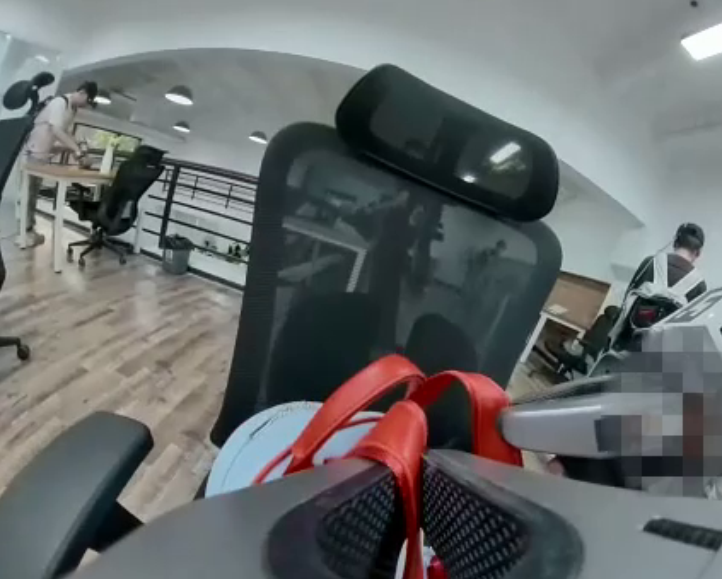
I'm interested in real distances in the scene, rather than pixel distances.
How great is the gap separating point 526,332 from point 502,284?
96mm

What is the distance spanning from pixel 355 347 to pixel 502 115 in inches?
99.58

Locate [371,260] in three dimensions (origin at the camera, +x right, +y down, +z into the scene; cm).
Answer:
(1.5, -4.3, 38.6)

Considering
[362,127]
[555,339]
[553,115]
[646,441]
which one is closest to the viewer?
[646,441]

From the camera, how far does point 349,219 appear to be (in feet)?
1.262

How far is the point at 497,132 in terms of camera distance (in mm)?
363

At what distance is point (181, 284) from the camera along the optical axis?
2.162 m

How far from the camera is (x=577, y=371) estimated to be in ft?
6.630

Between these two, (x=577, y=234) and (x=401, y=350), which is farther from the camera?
(x=577, y=234)

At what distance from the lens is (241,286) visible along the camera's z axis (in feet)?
7.841

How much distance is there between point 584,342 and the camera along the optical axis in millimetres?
2058

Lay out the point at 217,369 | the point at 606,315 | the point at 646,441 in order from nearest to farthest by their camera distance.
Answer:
the point at 646,441 < the point at 217,369 < the point at 606,315

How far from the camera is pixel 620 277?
213.6 cm

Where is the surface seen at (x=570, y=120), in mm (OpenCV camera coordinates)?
(1884, -1730, 1766)

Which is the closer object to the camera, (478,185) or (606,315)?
(478,185)

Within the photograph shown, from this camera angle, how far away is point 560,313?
2.881m

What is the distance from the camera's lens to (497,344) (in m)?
0.380

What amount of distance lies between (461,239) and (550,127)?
255.2 cm

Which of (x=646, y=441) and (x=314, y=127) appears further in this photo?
(x=314, y=127)

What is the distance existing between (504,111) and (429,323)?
248.1 cm

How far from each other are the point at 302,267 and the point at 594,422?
0.366 meters

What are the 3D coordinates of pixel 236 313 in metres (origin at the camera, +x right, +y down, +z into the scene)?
(-0.960, 0.166, 1.956)

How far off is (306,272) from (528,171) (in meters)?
0.381
